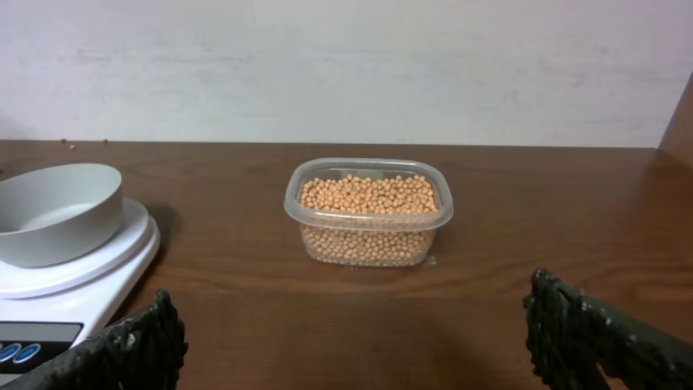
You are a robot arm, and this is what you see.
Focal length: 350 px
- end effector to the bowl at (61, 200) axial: 25cm
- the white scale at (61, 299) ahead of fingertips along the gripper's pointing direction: 15cm
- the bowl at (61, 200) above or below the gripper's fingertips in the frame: above
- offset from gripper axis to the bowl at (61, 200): left: 29cm, then down: 9cm
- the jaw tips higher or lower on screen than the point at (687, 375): higher
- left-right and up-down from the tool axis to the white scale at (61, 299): left: 23cm, then down: 13cm
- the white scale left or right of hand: left
